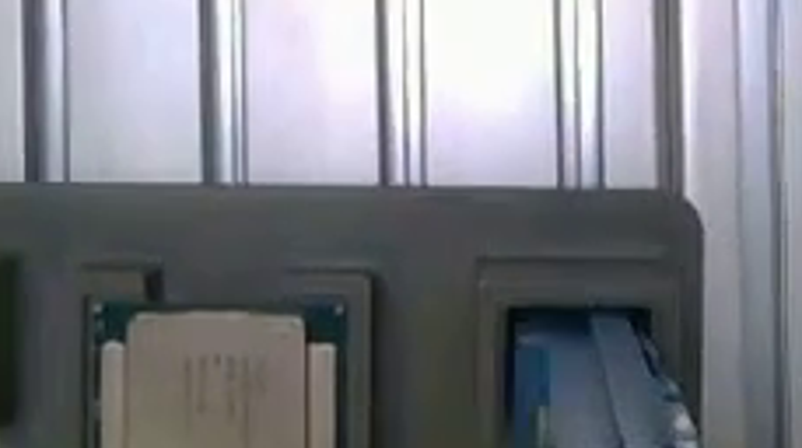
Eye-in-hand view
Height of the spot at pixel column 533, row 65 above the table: 0.0cm
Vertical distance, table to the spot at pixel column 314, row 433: 1.9cm
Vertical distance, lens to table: 30.5cm
